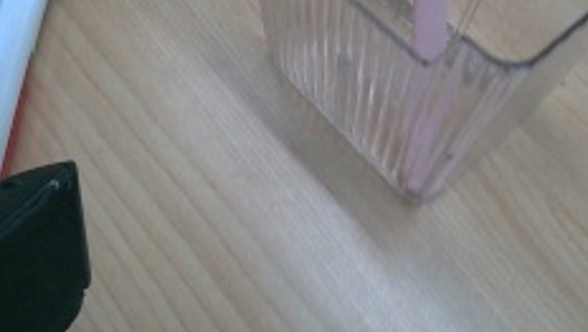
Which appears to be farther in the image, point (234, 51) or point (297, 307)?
point (234, 51)

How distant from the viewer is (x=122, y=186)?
0.225 meters

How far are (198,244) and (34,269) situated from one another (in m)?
0.143

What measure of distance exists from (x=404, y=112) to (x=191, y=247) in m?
0.098

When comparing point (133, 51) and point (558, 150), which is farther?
point (133, 51)

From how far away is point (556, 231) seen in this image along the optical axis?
0.711ft

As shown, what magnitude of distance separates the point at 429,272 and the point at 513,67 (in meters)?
0.108

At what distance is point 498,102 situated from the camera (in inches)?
5.45

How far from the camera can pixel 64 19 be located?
26.0 centimetres

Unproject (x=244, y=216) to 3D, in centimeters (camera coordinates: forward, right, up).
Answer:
(21.9, -1.9, -2.0)

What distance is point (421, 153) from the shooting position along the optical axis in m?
0.184

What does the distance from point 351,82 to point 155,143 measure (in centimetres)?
9.1

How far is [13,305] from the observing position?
69 mm

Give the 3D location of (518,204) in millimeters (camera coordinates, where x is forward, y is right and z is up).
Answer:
(222, 91, -15)

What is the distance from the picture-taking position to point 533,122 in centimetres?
23.7

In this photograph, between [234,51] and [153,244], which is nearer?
[153,244]

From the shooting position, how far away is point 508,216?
0.219 metres

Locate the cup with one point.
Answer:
[454, 8]
